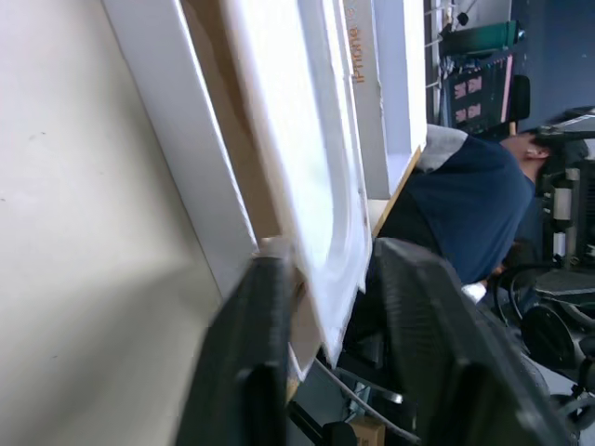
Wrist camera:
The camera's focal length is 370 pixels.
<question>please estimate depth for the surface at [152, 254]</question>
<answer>The camera is separated from the surface at [152, 254] by 0.092 m.</answer>
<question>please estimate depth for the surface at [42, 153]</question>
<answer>The camera is separated from the surface at [42, 153] by 0.070 m.</answer>
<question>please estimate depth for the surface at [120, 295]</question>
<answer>The camera is separated from the surface at [120, 295] by 0.085 m.</answer>
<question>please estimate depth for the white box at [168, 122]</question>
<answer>The camera is separated from the white box at [168, 122] by 0.088 m.</answer>
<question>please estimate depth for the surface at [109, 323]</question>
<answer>The camera is separated from the surface at [109, 323] by 0.083 m.</answer>
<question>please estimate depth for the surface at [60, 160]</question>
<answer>The camera is separated from the surface at [60, 160] by 0.073 m.</answer>
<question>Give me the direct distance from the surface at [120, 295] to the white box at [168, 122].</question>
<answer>The vector from the surface at [120, 295] to the white box at [168, 122] has a length of 0.043 m.</answer>
